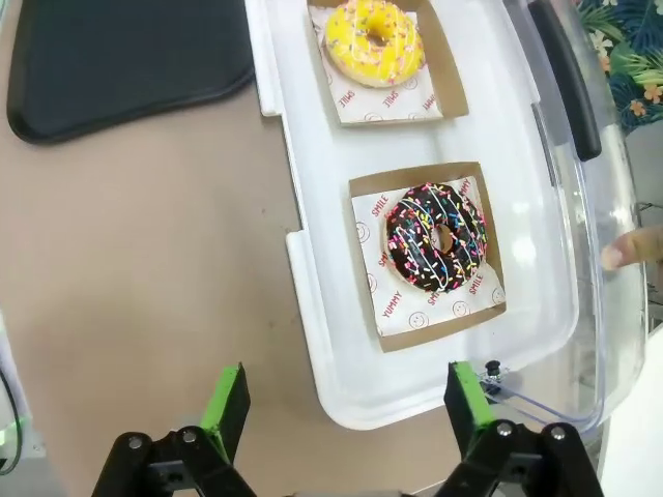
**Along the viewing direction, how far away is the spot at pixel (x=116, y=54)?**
~0.280 m

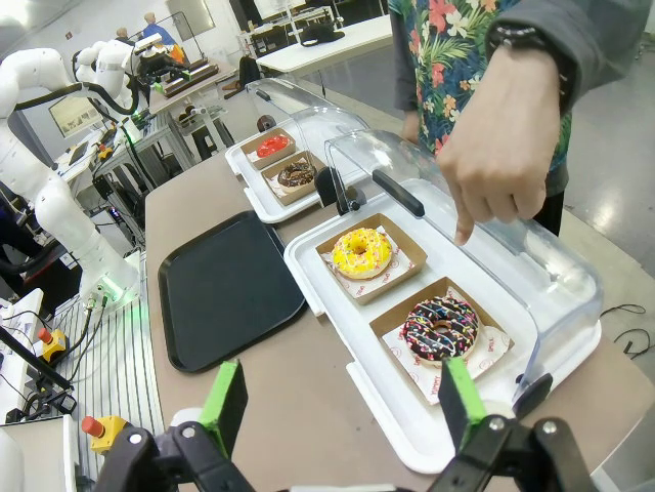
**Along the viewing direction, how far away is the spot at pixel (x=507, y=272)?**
~0.326 m

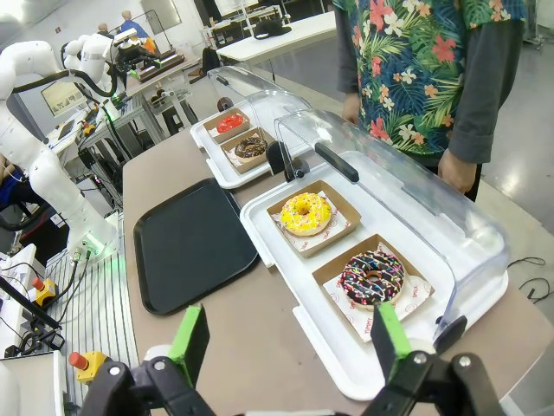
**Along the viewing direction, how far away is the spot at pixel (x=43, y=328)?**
~0.770 m

